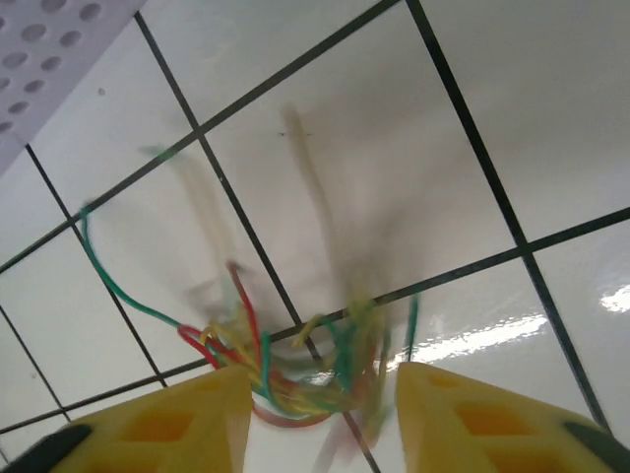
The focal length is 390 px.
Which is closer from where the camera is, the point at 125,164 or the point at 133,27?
the point at 133,27

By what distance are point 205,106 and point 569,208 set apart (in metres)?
0.15

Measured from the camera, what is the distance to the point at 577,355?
0.478 ft

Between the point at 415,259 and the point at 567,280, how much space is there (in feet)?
0.18

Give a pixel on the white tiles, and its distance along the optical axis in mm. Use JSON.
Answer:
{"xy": [345, 118], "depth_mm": 150}

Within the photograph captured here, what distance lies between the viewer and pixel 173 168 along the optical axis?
0.18 metres

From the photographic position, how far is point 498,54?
0.13 meters

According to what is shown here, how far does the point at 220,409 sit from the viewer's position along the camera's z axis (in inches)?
2.75

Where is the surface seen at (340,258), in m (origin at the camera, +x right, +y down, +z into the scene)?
(0.011, 0.008, 0.167)

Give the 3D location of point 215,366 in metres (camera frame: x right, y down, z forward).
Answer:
(-0.052, 0.065, 0.201)

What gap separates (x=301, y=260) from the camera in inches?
6.80

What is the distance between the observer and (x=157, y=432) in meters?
0.07

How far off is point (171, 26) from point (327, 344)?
0.15 m

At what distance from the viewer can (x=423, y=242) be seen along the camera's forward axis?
0.15 metres

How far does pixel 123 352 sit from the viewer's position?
22.7cm

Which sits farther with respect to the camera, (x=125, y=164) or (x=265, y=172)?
(x=125, y=164)

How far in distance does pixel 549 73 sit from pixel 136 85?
0.17m

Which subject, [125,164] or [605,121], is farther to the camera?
[125,164]

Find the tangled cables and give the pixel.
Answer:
(271, 378)
